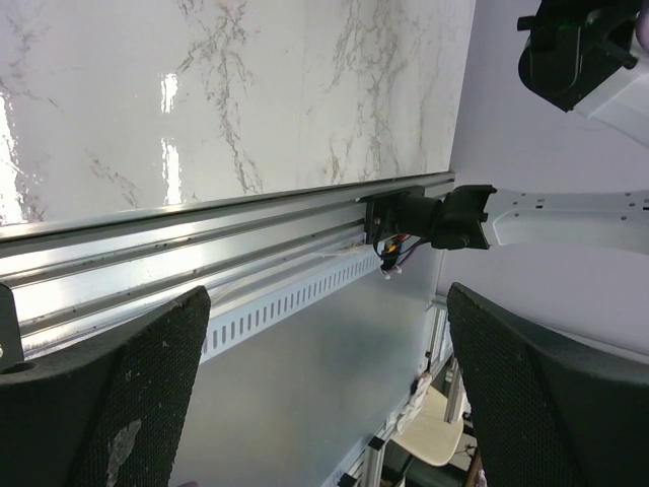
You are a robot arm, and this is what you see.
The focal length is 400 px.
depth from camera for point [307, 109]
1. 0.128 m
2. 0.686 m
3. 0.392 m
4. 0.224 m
3.
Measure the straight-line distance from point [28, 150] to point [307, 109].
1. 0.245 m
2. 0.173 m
1.
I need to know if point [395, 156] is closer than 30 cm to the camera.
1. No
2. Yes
1.
